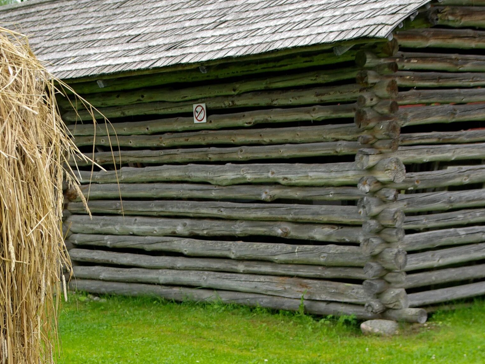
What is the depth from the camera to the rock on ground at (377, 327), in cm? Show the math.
Edge pixels: (360, 325), (398, 329)
Real span across the view ≈ 37.9 cm
Apparent span = √((398 − 360)² + (329 − 325)²) = 38 px
Focal length ≈ 850 px
Depth = focal length × real span ÷ apparent span = 850 × 37.9 ÷ 38 = 847.8 cm
